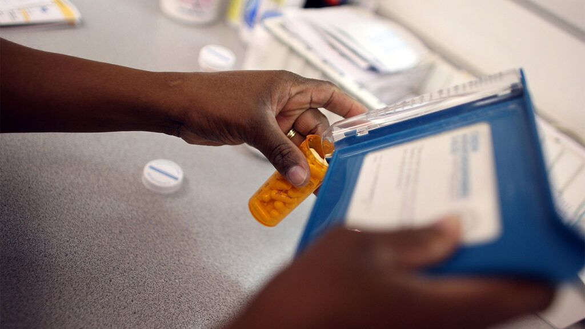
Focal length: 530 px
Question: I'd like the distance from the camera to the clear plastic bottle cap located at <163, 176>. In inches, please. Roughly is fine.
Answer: Around 19 inches.

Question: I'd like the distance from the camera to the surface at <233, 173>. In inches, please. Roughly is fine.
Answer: Around 21 inches.

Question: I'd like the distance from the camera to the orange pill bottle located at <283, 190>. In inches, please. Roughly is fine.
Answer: Around 16 inches.

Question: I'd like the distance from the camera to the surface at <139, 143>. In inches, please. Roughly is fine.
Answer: Around 20 inches.

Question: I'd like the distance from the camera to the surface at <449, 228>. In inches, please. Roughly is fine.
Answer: Around 9 inches.

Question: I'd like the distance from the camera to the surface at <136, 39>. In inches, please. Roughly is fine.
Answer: Around 25 inches.

